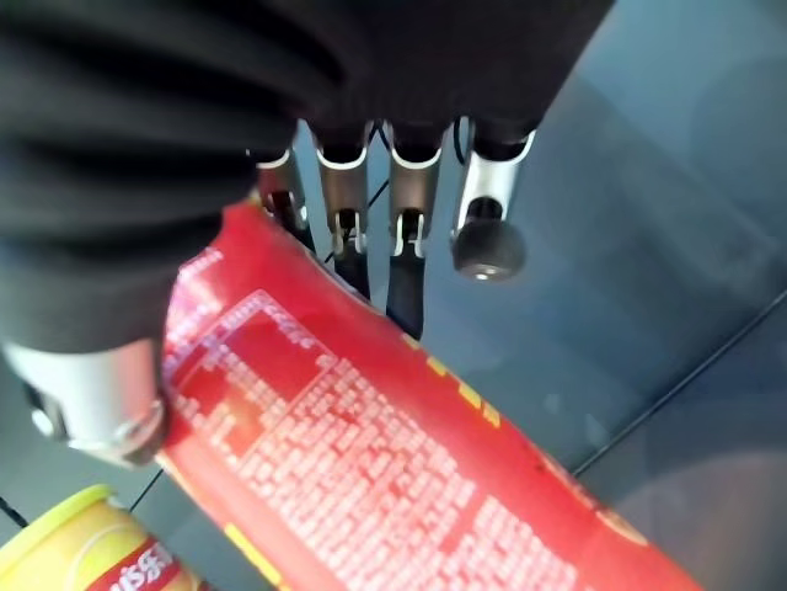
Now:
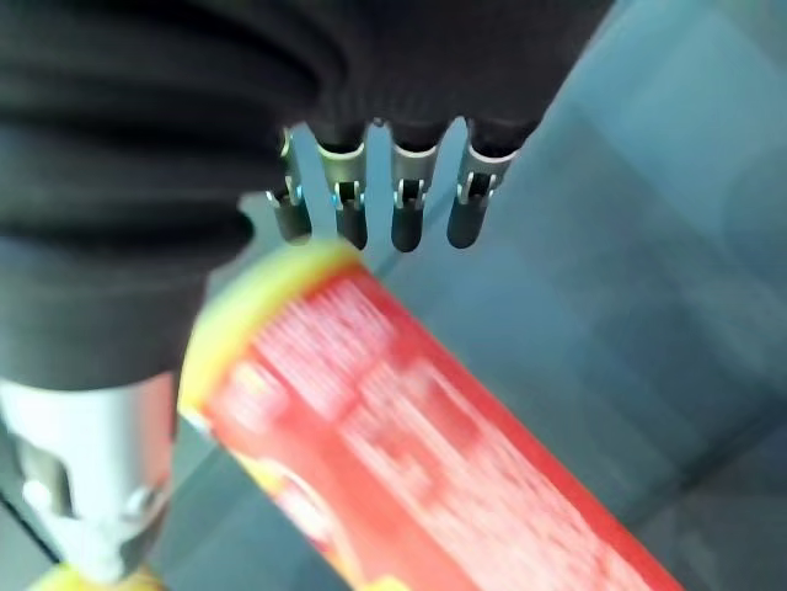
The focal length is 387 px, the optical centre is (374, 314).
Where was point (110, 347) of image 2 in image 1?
on the gripper
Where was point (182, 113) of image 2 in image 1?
on the gripper
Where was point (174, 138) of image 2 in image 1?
on the gripper
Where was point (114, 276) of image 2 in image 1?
on the gripper
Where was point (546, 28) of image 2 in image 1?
on the gripper
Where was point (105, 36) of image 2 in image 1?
on the gripper
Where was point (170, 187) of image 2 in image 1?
on the gripper
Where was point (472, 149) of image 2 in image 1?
on the gripper
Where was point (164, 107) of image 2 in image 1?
on the gripper
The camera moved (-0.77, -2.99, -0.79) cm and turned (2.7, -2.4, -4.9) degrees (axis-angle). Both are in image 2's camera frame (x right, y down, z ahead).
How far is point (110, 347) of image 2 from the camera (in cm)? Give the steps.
In image 1: it moves with the camera, so can't triangulate
Depth by eye ≈ 5.8 cm
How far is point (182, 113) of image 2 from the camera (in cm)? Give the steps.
In image 1: it moves with the camera, so can't triangulate
Depth by eye ≈ 4.5 cm
